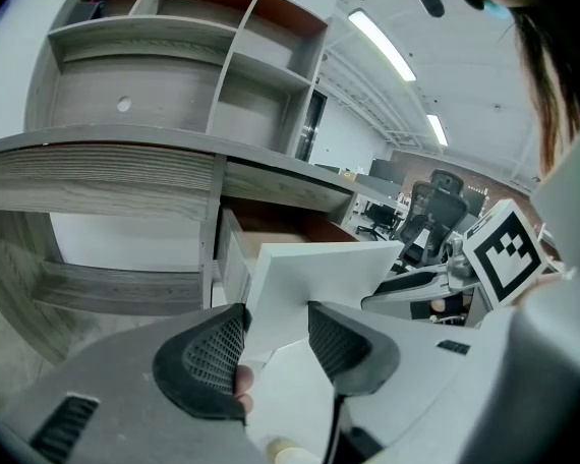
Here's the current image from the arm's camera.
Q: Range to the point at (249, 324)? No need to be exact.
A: about 10 centimetres
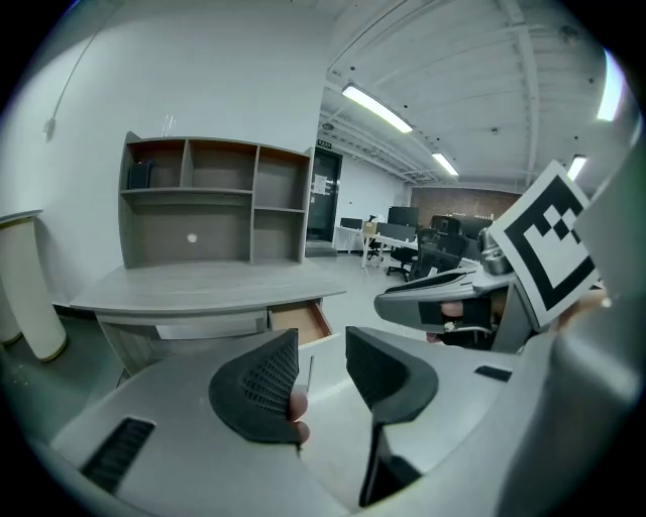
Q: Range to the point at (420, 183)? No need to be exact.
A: about 450 centimetres
